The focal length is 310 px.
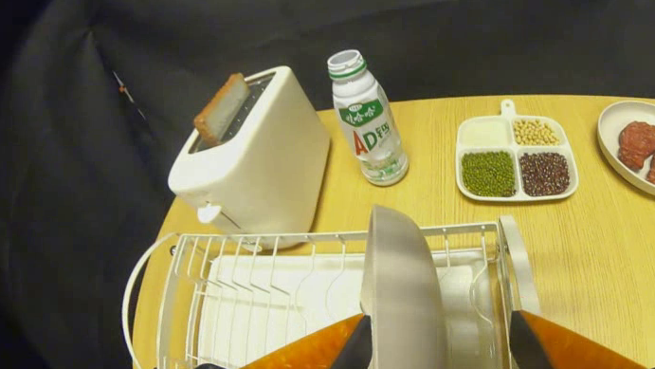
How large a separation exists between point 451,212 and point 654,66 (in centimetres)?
59.2

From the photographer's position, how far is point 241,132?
0.325m

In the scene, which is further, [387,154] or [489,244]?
[387,154]

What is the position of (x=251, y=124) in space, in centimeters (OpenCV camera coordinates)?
(-8.6, -7.2, 32.7)

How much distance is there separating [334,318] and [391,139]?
0.794 ft

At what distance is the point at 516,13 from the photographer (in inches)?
14.96

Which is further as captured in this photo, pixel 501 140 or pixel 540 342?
pixel 501 140

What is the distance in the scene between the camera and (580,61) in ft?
1.311

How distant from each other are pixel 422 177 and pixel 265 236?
0.220 metres

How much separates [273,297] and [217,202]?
0.146 metres

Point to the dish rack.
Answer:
(209, 298)

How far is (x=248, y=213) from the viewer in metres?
0.333

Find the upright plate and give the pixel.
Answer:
(402, 336)

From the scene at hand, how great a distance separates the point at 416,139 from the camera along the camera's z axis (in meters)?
0.454

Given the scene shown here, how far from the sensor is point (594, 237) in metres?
0.246

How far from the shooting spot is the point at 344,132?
360 millimetres

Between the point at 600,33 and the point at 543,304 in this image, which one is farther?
the point at 600,33

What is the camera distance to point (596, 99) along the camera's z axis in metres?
0.372

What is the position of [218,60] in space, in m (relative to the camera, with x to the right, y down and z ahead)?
(-0.253, -0.285, 0.577)
